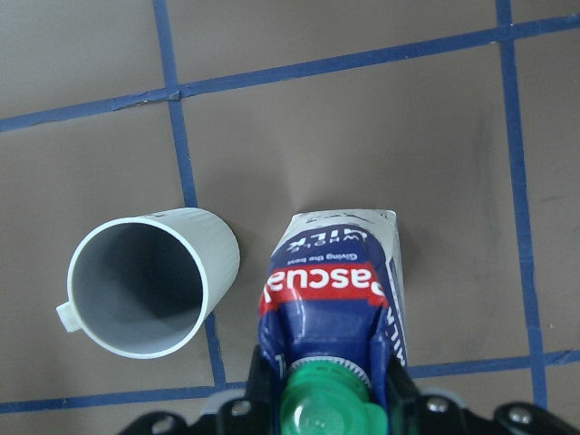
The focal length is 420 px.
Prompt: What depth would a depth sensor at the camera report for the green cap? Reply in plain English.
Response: The estimated depth of the green cap from the camera is 5.0 inches.

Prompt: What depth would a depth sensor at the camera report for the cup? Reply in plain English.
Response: The estimated depth of the cup from the camera is 12.7 inches.

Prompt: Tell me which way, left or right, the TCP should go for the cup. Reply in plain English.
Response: The cup is positioned to the gripper's left.

